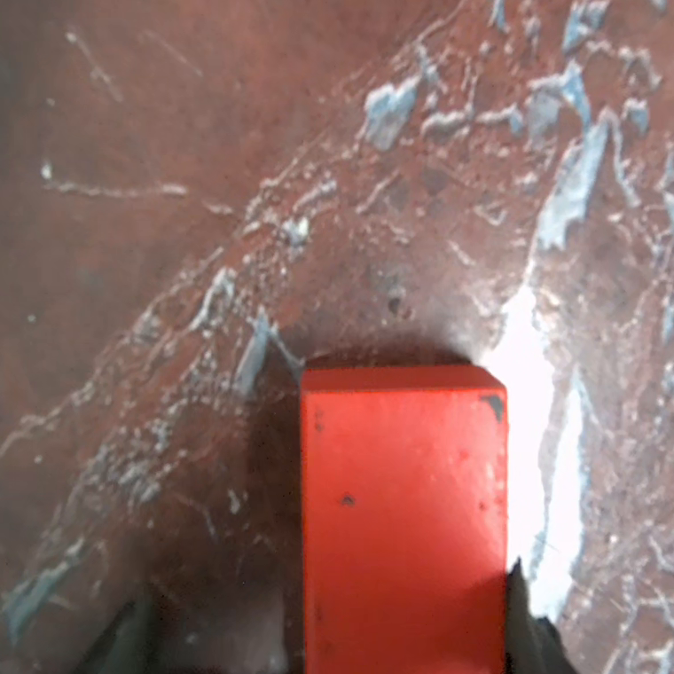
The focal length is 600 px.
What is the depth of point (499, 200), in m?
0.096
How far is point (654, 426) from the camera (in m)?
0.104
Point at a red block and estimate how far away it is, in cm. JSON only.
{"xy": [401, 427], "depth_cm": 7.9}
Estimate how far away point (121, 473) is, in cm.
9.6
